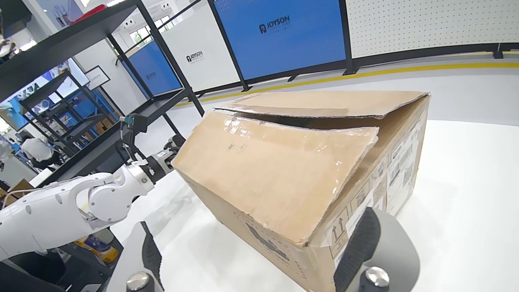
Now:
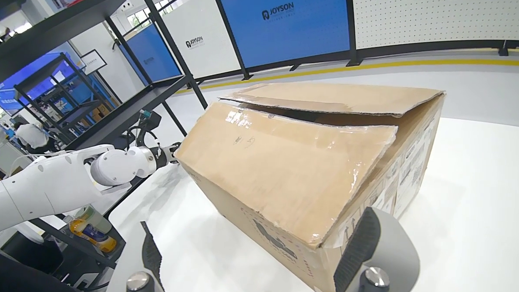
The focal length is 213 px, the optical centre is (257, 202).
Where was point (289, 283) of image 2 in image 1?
[286, 287]
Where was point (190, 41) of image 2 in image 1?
[190, 56]
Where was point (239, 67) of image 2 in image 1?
[238, 79]
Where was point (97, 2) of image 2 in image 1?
[97, 20]
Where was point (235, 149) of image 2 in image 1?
[228, 156]
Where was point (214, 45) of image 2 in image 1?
[214, 58]
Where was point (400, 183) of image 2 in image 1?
[390, 184]
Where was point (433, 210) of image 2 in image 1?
[427, 210]
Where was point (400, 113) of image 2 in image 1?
[381, 114]
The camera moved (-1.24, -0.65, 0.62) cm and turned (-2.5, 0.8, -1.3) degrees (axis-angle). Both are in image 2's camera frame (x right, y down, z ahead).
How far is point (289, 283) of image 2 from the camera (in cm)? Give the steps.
In image 1: (286, 287)
Lens distortion: small
Without the rotation = (286, 287) rotated by (2.5, -0.8, 1.3) degrees = (281, 277)
Shift in x = 281 - 289 = -8 px, too small to triangulate
Depth by eye ≈ 32.0 cm
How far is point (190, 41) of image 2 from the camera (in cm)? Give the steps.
In image 1: (190, 56)
Lens distortion: too large to triangulate
Depth by eye ≈ 294.1 cm
